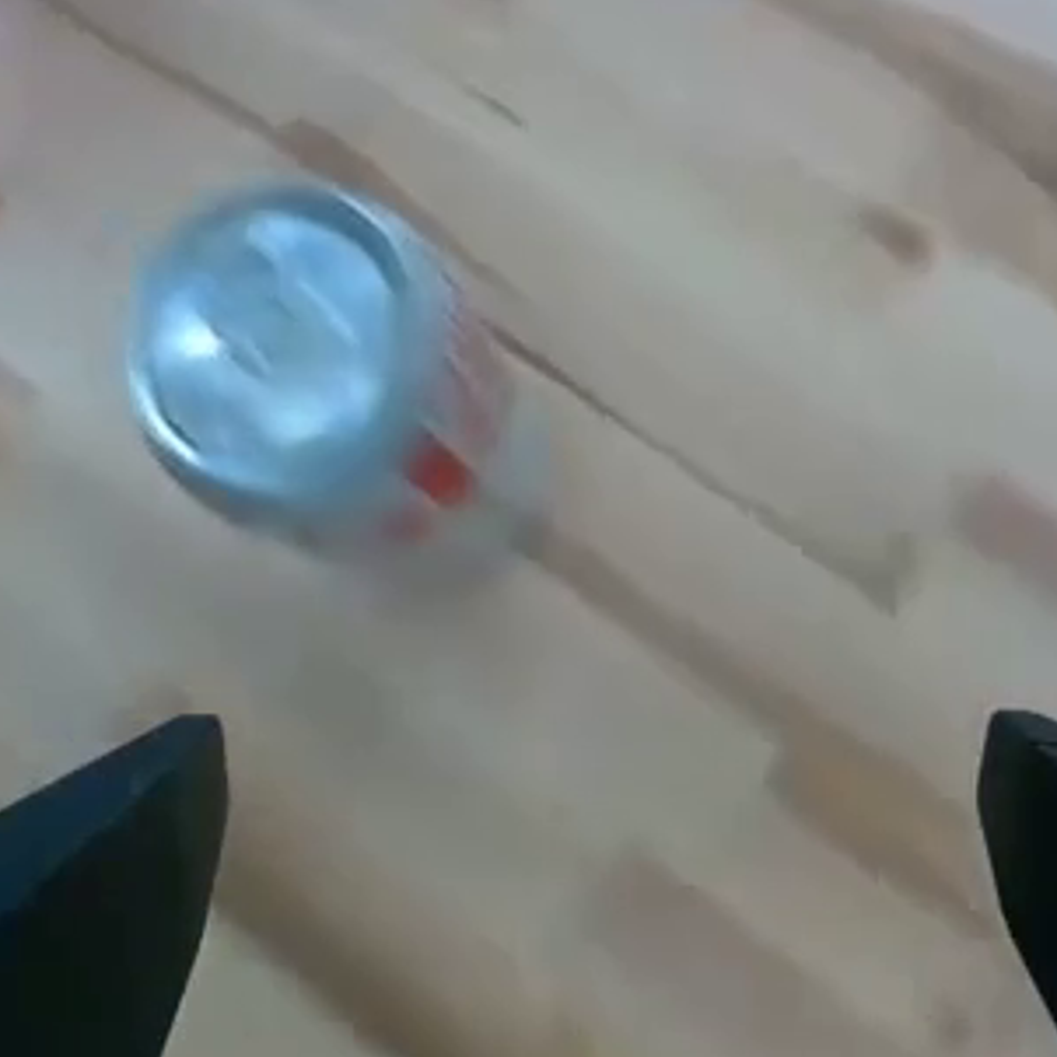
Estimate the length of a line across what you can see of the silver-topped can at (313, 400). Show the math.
True size ~ 5.9 cm
Endpoints: (186, 486), (460, 304)
Size in the image = sqrt((460 - 186)**2 + (486 - 304)**2) = 329 px
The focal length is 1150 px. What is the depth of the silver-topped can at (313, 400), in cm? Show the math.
Distance = focal length * true size / size in the image = 1150 * 5.9 / 329 = 20.6 cm
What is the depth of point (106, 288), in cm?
34.5
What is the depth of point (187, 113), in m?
0.347
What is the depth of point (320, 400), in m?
0.198
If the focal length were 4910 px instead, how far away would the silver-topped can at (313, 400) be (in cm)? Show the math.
Distance = focal length * true size / size in the image = 4910 * 5.9 / 329 = 88.1 cm
